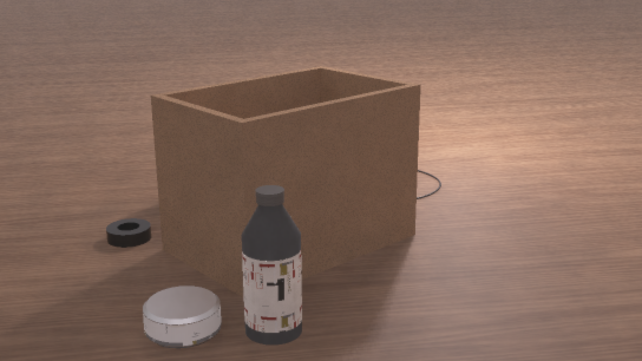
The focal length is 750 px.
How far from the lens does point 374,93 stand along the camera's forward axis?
96.1 cm

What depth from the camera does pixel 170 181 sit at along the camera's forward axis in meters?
0.975

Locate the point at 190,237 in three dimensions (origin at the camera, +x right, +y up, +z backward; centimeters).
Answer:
(-17.0, -7.5, -96.8)

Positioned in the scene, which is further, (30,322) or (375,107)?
(375,107)

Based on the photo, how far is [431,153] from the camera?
1467 millimetres

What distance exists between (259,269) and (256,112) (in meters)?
0.358

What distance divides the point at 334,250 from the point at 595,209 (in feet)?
1.504

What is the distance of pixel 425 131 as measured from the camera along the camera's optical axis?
1.626 m

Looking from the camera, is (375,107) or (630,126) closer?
(375,107)

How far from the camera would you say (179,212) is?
3.199 ft

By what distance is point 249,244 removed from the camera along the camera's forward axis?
0.771 meters

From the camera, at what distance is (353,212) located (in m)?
0.985

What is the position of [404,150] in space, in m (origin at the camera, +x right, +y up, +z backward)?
(0.113, 0.041, -1.024)

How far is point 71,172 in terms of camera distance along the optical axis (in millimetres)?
1365

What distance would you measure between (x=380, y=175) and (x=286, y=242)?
0.888ft

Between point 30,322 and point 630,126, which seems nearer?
point 30,322

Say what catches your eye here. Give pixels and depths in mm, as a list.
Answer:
- bottle (272, 271): 773 mm
- can (182, 316): 787 mm

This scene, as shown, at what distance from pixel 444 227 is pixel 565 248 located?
17.2 cm
